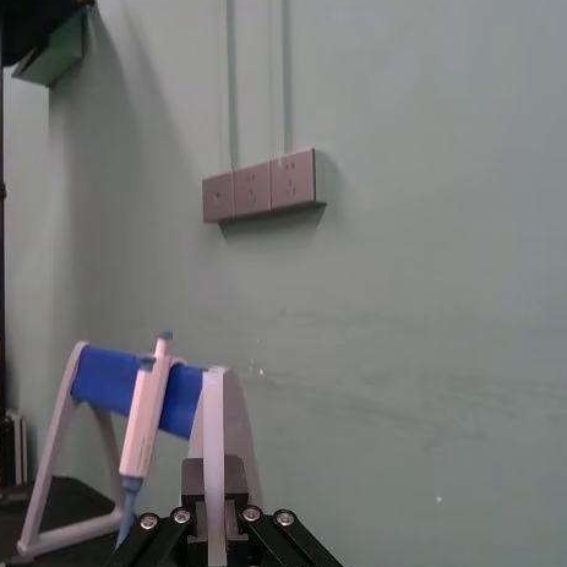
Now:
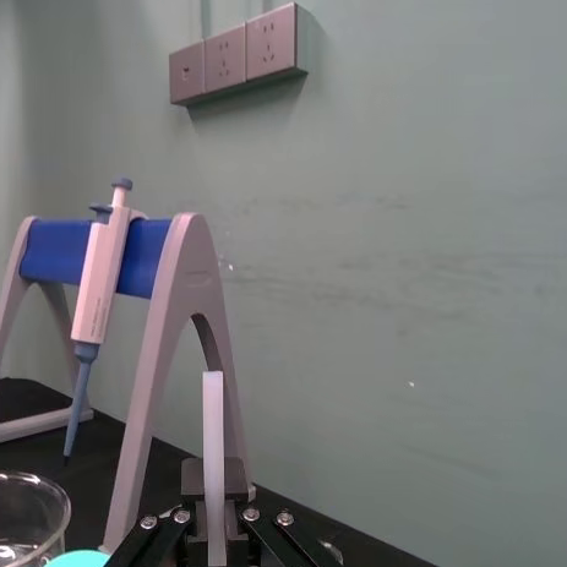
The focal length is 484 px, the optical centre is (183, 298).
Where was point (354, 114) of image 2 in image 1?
[369, 243]
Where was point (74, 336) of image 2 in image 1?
[122, 470]
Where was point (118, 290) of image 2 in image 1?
[160, 427]
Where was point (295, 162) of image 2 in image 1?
[318, 281]
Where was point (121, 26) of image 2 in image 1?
[159, 150]
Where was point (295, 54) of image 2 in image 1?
[314, 190]
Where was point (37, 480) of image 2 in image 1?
out of view
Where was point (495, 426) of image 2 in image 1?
[523, 549]
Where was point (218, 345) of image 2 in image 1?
[248, 480]
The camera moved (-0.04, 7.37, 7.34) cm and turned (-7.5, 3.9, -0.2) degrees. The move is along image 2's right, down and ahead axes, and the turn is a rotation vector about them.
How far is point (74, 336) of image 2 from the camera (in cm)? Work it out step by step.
In image 1: (122, 470)
Lens distortion: small
Without the rotation = (122, 470) rotated by (7.5, -3.9, 0.2) degrees = (91, 403)
Parallax in y = 403 - 336 = 67 px
Pixels from centre = 403 - 298 = 105 px
Depth = (focal length · move down - pixels from centre · move ahead) / parallax = (484 · 7.37 - 105 · 7.34) / 67 = (3567.08 - 770.7) / 67 = 2796.38 / 67 = 41.7 cm
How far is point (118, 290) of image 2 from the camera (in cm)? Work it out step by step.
In image 1: (160, 427)
Lens distortion: small
Without the rotation = (160, 427) rotated by (7.5, -3.9, 0.2) degrees = (127, 361)
Parallax in y = 361 - 290 = 71 px
Pixels from centre = 361 - 298 = 63 px
Depth = (focal length · move down - pixels from centre · move ahead) / parallax = (484 · 7.37 - 63 · 7.34) / 71 = (3567.08 - 462.42) / 71 = 3104.66 / 71 = 43.7 cm
